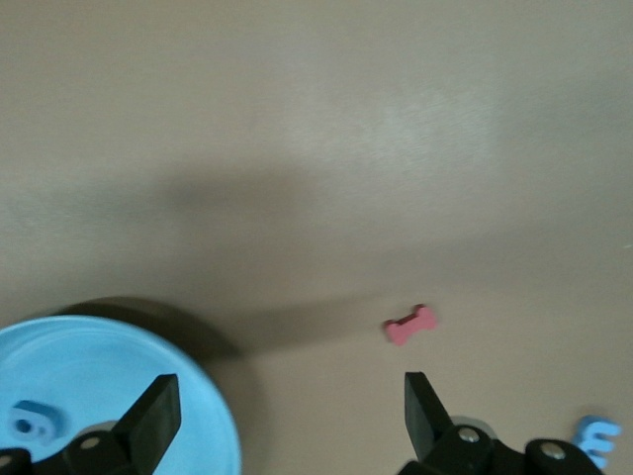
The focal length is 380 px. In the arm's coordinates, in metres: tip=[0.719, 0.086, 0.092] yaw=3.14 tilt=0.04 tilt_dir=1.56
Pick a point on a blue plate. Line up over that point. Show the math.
Blue plate: at (75, 370)
Going straight down, the gripper lands at: (301, 305)
Offset right in the picture ≈ -0.153 m
Offset up in the picture ≈ -0.041 m
Picture right, in the arm's axes = (cos(yaw), sin(yaw)) = (cos(3.14), sin(3.14)) = (-1.000, 0.002)
Picture up, in the arm's axes = (-sin(yaw), cos(yaw)) = (-0.002, -1.000)
Move = offset right × picture right + offset up × picture up = -0.153 × (-1.000, 0.002) + (-0.041) × (-0.002, -1.000) = (0.153, 0.041) m
New position = tip + move = (0.719, 0.086) + (0.153, 0.041) = (0.872, 0.127) m
Distance to move = √(0.153² + 0.041²) = 0.158 m
Lined up to begin with (within 0.02 m)? 0.158 ≥ 0.02, so no
